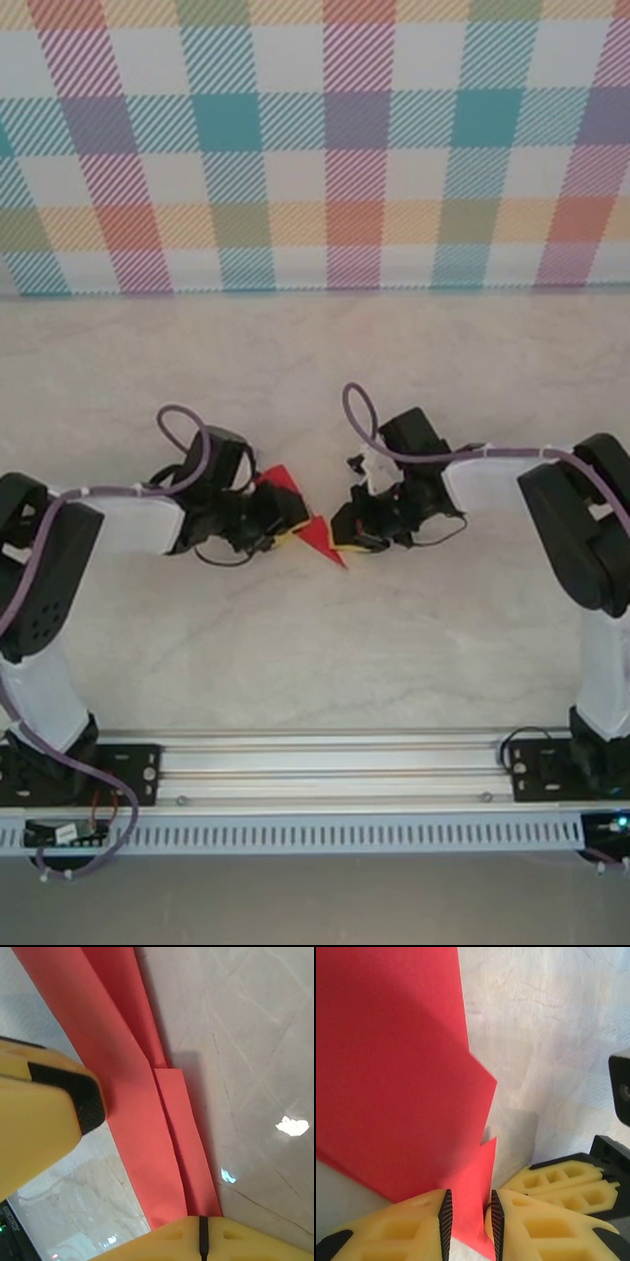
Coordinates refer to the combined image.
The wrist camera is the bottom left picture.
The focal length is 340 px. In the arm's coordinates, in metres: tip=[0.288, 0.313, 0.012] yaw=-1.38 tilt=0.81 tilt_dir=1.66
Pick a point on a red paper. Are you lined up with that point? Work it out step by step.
Red paper: at (130, 1085)
Where the gripper would land if lowered straight down: (212, 1229)
Offset right in the image: about -0.026 m
Offset up in the image: about 0.039 m
Image right, in the arm's axes = (cos(yaw), sin(yaw)) = (cos(-1.38), sin(-1.38)) = (0.190, -0.982)
Image up, in the arm's axes = (-sin(yaw), cos(yaw)) = (0.982, 0.190)
Move = offset right * image right + offset up * image up = -0.026 * (0.190, -0.982) + 0.039 * (0.982, 0.190) = (0.033, 0.033) m
New position = tip + move = (0.288, 0.313) + (0.033, 0.033) = (0.321, 0.346) m
Distance to move = sqrt(0.033^2 + 0.033^2) = 0.047 m
Lined up (within 0.02 m)? 0.047 >= 0.02, so no
